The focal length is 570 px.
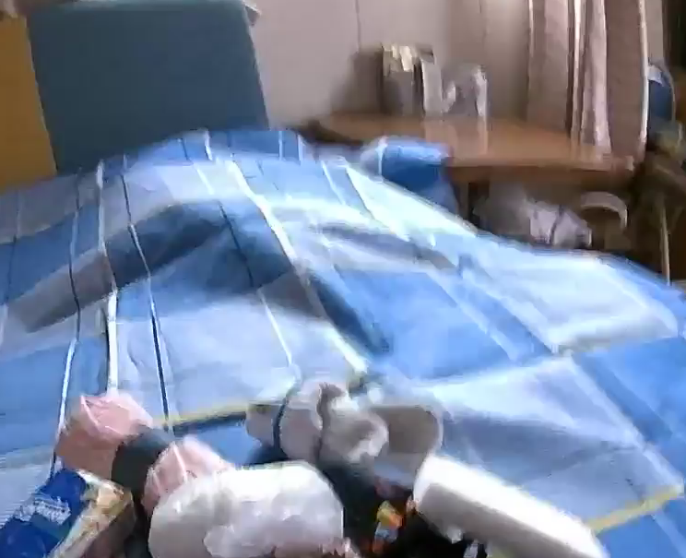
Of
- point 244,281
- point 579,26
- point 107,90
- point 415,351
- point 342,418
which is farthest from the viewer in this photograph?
point 579,26

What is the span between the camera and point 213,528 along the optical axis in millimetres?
186

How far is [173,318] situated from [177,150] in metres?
0.418

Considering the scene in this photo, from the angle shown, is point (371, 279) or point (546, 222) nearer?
point (371, 279)

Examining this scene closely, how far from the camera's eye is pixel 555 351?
1.444 ft

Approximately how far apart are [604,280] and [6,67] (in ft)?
3.024

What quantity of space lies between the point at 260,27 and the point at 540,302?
3.261 ft

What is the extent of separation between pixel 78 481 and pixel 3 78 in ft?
2.693

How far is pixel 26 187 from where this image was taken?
2.580 feet

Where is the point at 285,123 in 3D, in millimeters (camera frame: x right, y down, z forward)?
(-117, -372, 1314)

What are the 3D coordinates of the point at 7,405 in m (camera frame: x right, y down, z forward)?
(-0.245, 0.085, 0.356)

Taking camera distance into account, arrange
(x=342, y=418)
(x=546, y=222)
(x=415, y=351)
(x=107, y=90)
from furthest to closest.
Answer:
(x=546, y=222) > (x=107, y=90) > (x=415, y=351) > (x=342, y=418)

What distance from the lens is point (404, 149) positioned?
943 millimetres

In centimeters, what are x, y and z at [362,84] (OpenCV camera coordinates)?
(7.3, -48.7, 136.7)

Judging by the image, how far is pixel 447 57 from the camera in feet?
4.684

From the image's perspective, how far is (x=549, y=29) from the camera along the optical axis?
4.500ft

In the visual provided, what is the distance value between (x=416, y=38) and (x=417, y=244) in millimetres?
1012

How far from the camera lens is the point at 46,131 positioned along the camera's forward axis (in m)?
0.832

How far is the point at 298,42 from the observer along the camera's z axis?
50.27 inches

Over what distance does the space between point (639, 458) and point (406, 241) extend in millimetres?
319

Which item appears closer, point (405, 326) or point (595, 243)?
point (405, 326)

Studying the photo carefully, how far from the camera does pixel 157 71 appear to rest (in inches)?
35.40
